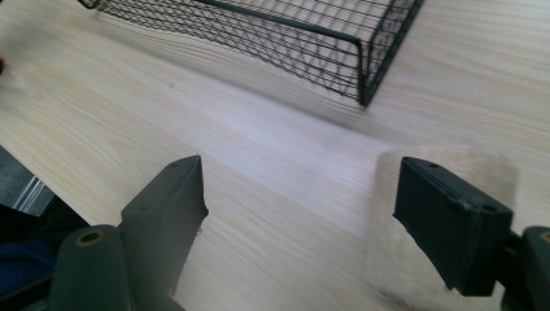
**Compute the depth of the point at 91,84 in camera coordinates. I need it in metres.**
approx. 0.313 metres

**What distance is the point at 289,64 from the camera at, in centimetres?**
approx. 24.8 centimetres

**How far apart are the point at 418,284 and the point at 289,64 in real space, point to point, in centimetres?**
approx. 19.1 centimetres

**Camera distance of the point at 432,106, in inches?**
approx. 8.0 inches

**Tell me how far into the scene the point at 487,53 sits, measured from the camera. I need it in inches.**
approx. 8.0 inches

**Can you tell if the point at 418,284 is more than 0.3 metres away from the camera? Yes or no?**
no

